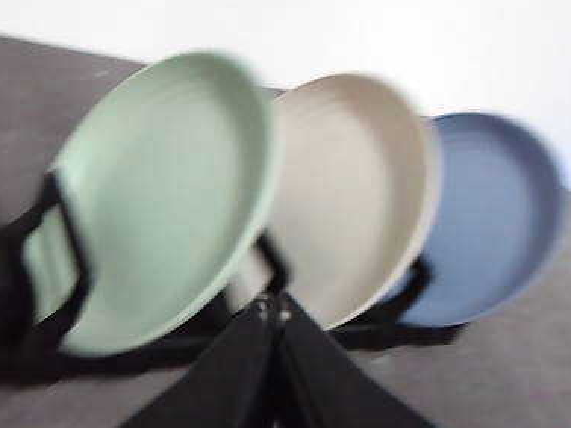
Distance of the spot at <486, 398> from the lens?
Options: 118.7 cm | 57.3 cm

57.3 cm

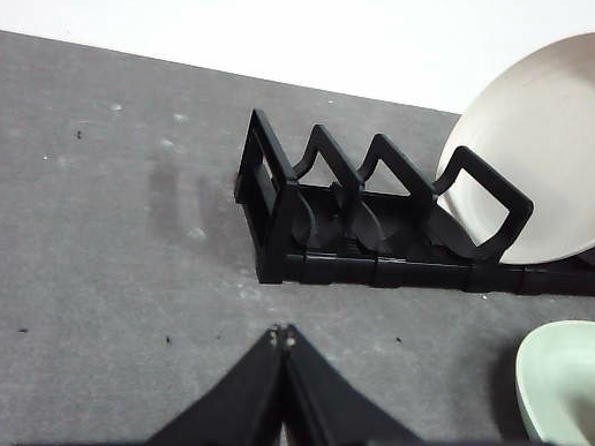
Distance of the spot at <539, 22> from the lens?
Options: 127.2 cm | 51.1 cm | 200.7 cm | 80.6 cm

80.6 cm

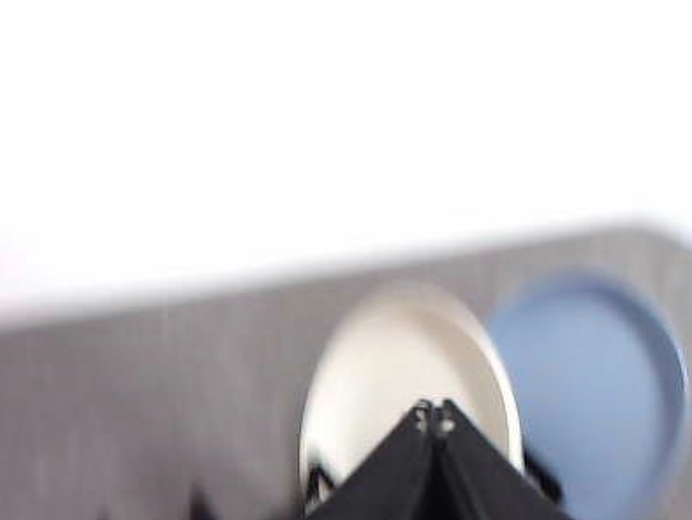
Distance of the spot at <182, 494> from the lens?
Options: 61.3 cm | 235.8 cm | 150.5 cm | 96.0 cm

61.3 cm

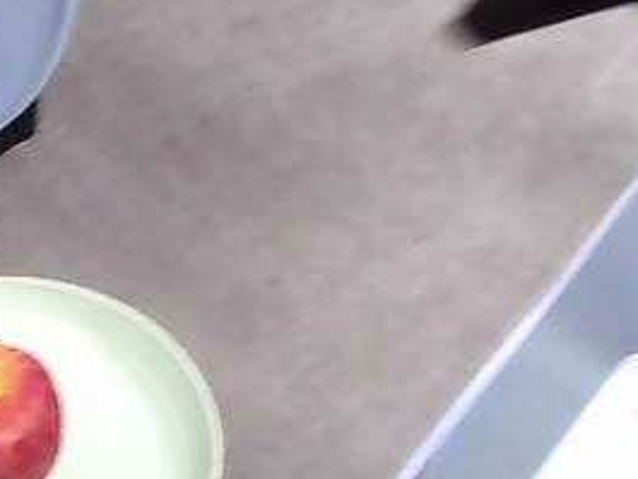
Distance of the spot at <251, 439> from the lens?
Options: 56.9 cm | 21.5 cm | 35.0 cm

56.9 cm

